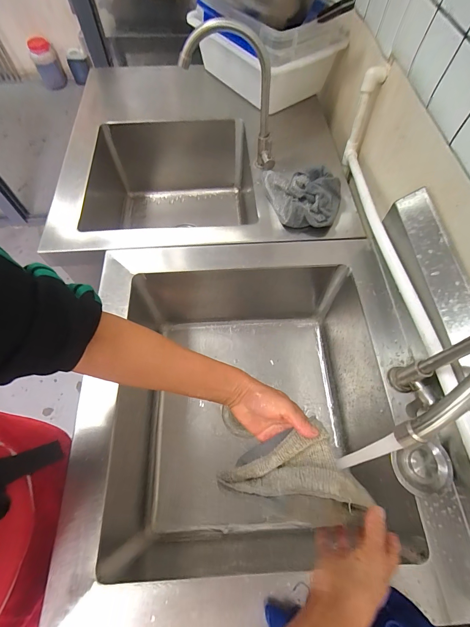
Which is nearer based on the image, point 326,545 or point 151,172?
point 326,545

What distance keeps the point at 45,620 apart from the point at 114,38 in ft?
5.095

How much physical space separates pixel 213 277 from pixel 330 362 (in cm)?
36.2

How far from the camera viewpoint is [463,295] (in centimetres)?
42.3

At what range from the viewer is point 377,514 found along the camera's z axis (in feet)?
1.090

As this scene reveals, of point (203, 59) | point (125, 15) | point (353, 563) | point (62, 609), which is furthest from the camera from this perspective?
point (125, 15)

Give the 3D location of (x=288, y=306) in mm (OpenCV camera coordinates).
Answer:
(136, -17, 747)

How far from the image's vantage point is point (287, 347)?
0.762 m

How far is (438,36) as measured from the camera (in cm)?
47.8

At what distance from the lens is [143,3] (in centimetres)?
90.9

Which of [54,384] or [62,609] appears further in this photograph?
[54,384]

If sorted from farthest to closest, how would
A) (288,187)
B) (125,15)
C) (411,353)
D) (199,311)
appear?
(125,15) > (199,311) > (288,187) > (411,353)

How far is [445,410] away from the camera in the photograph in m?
0.247

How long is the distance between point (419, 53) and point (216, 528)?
3.120 feet

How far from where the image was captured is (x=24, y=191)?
5.583ft

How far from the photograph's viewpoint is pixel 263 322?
0.789m

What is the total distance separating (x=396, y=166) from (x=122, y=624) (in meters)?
0.873

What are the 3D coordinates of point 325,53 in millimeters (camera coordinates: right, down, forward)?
(222, -635, 725)

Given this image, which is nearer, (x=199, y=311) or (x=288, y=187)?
(x=288, y=187)

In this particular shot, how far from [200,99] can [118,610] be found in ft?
4.111

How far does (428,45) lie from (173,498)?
0.970m

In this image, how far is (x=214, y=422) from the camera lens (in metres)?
0.697

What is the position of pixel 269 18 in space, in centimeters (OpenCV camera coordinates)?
(7.9, -68.1, 68.5)
